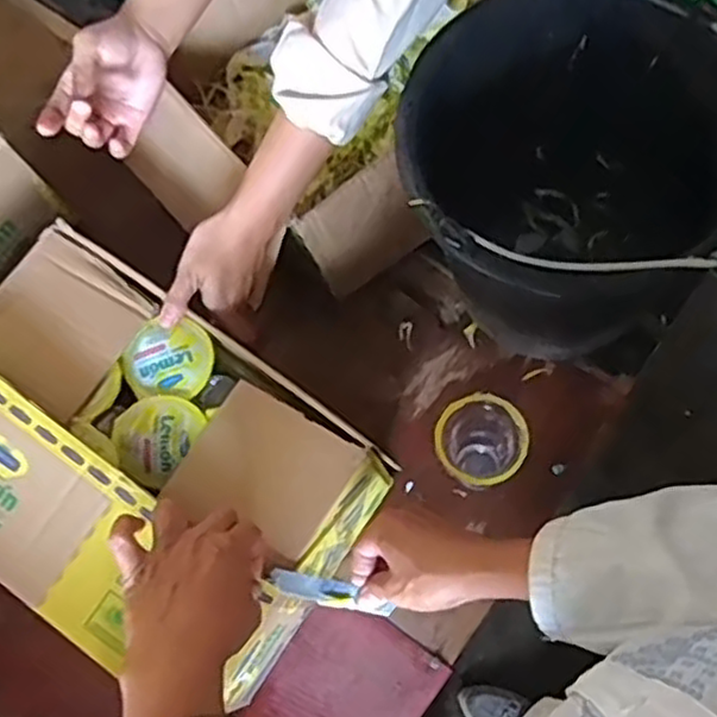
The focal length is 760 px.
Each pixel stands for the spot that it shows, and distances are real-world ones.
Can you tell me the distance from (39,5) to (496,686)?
1118mm

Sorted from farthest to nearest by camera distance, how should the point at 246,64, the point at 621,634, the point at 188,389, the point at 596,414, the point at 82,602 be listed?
the point at 246,64 → the point at 596,414 → the point at 188,389 → the point at 82,602 → the point at 621,634

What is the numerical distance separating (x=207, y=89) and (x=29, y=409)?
37.3 cm

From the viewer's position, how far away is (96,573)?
0.574 metres

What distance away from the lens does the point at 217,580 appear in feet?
1.554

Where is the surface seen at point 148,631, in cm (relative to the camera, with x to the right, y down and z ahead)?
(-11.9, 15.8, 44.7)

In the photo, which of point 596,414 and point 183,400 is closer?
point 183,400

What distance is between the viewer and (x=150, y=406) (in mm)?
626

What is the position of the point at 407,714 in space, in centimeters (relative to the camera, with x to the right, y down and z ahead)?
(4.2, 31.2, 64.0)

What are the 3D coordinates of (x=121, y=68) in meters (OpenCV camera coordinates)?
(-0.187, -0.233, 0.694)

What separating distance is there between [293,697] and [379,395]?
0.934ft

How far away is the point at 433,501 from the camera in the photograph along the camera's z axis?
0.696 m

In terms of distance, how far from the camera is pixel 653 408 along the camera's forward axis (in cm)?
142.4

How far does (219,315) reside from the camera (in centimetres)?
65.8

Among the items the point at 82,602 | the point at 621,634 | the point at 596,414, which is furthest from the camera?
the point at 596,414

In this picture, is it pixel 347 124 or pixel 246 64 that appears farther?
pixel 246 64

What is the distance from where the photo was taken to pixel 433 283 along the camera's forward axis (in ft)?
2.523

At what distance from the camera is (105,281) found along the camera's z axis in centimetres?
66.7

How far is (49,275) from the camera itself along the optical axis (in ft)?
2.198

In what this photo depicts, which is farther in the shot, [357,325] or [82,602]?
[357,325]

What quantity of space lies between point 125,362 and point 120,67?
24.4 cm

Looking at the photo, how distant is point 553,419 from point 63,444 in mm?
412

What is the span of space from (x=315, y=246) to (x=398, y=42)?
0.589ft
